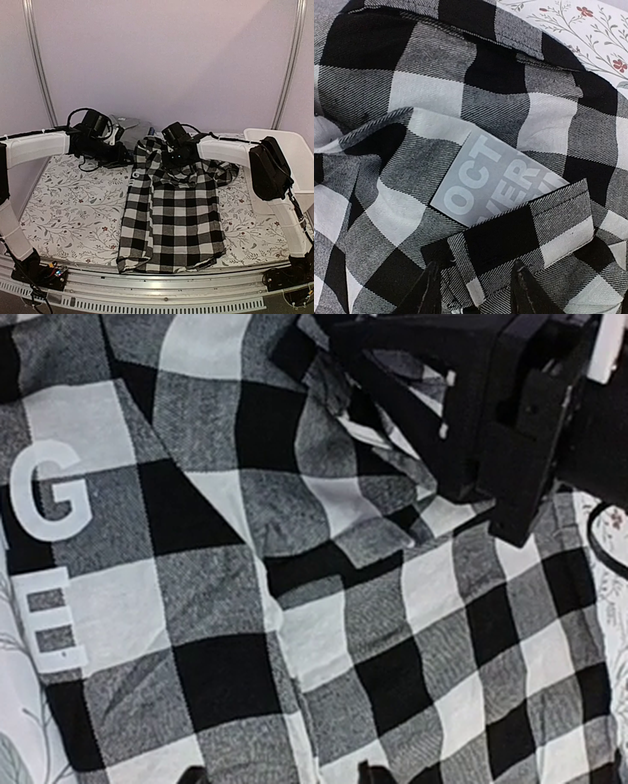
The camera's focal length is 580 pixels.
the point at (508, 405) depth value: 17.3 centimetres
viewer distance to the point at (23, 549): 18.4 centimetres
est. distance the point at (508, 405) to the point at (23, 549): 16.8 centimetres
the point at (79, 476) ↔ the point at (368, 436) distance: 12.9 centimetres
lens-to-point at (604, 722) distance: 35.9 centimetres
